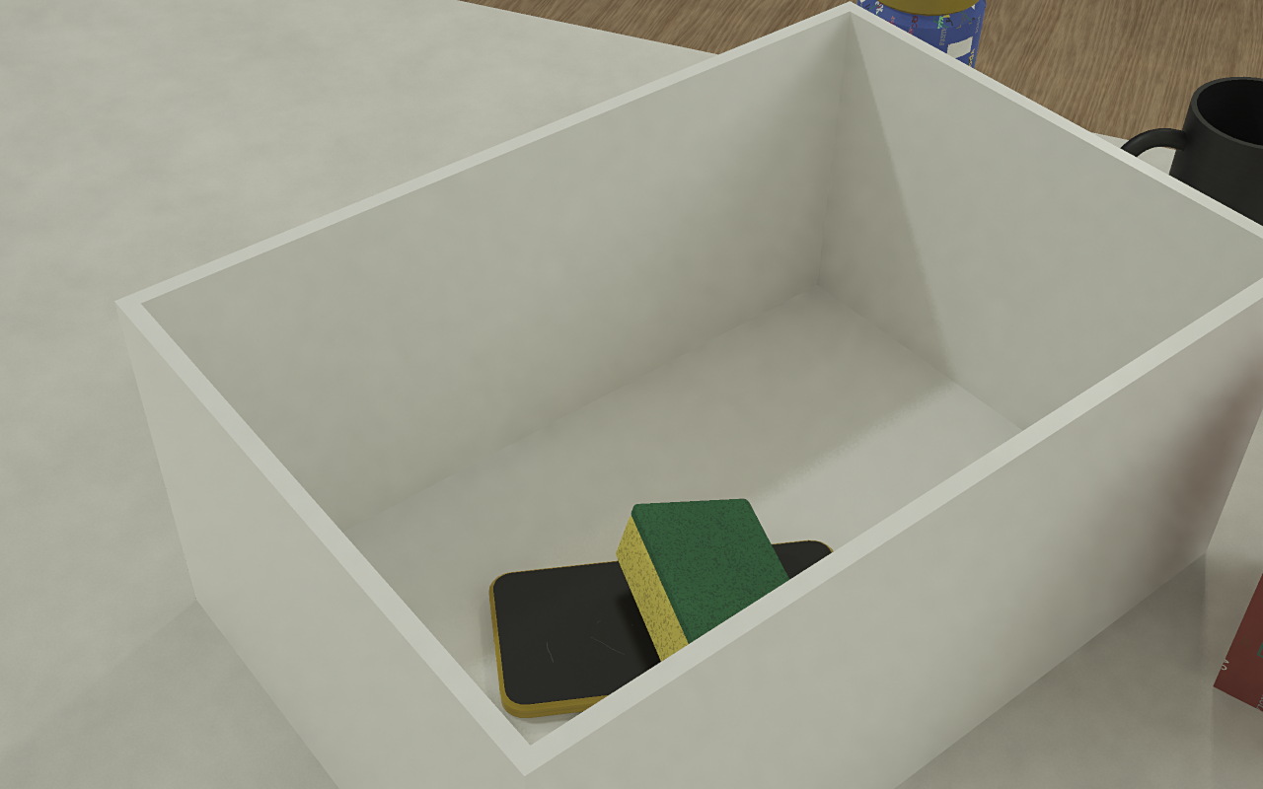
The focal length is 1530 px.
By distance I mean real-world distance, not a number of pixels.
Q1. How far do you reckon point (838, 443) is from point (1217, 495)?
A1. 0.177 meters

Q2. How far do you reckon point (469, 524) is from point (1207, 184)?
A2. 0.427 meters

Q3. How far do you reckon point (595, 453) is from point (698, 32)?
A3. 1.858 meters

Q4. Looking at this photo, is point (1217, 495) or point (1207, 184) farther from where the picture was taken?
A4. Point (1207, 184)

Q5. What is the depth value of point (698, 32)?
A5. 2.493 meters

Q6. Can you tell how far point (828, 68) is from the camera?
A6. 0.748 meters

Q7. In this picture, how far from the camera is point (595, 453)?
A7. 0.746 meters

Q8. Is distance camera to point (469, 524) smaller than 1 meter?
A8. Yes

